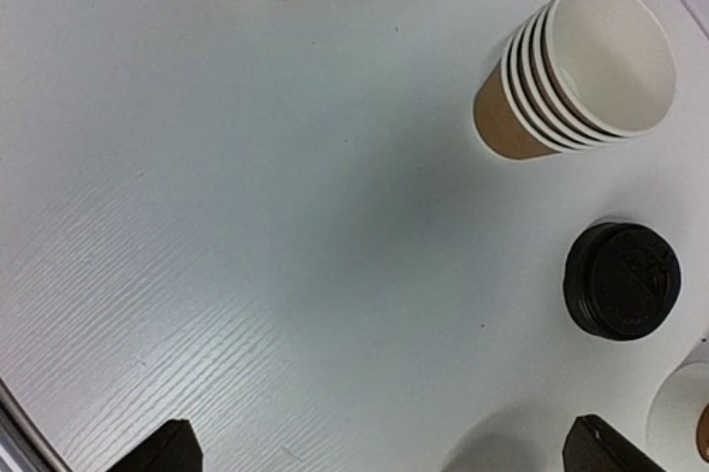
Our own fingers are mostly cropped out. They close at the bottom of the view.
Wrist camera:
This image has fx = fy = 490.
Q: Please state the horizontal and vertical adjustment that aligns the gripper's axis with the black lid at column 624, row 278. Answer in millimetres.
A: 178 mm right / 106 mm down.
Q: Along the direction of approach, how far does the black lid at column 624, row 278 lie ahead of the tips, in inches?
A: Around 8 in.
